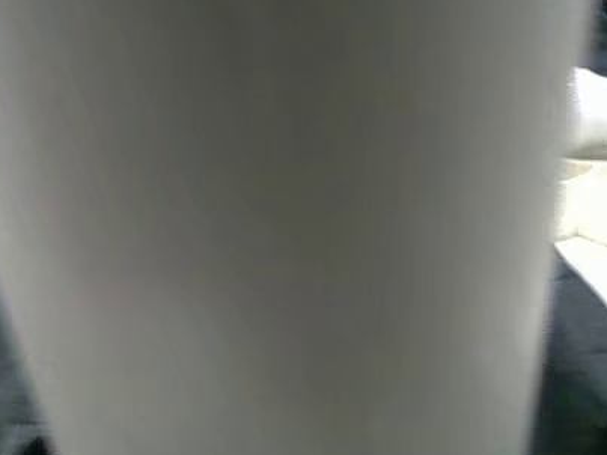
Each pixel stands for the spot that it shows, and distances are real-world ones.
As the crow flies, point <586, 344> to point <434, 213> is 3.5 cm.
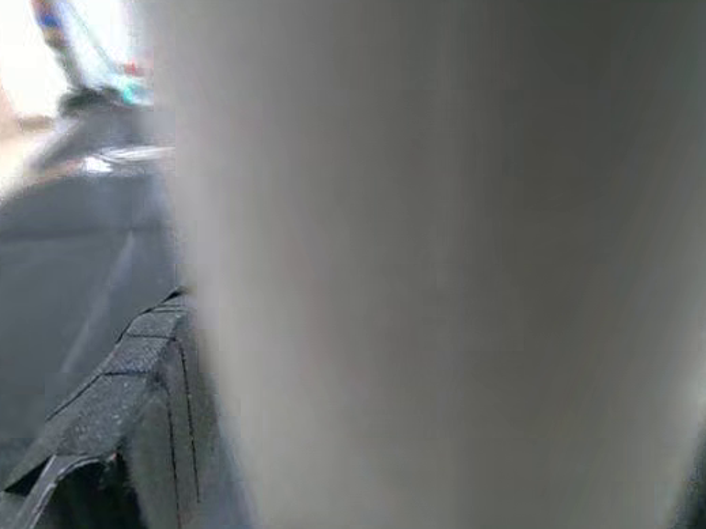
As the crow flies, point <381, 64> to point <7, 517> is 5.5 cm.
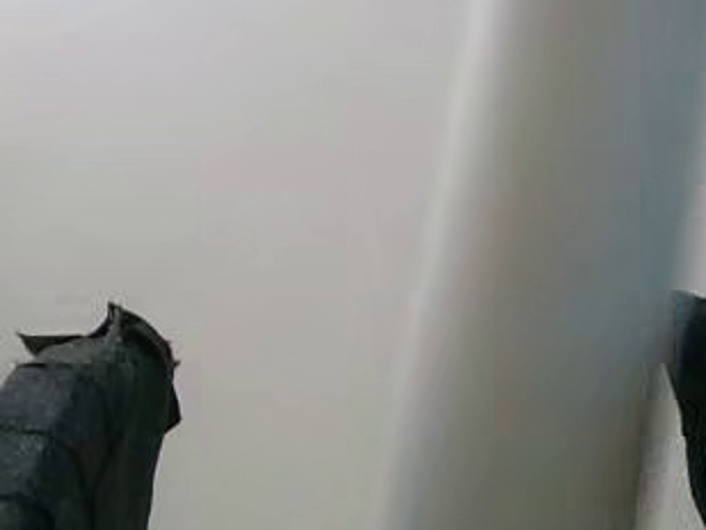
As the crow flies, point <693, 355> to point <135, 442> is 5.7 cm.
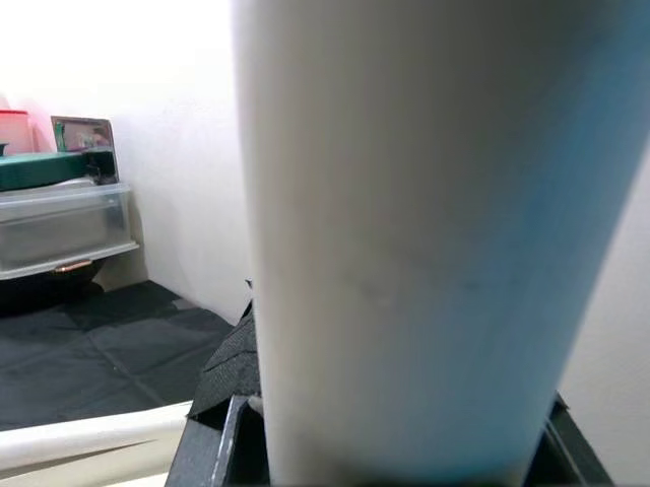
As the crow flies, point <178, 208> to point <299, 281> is 86.9 cm.
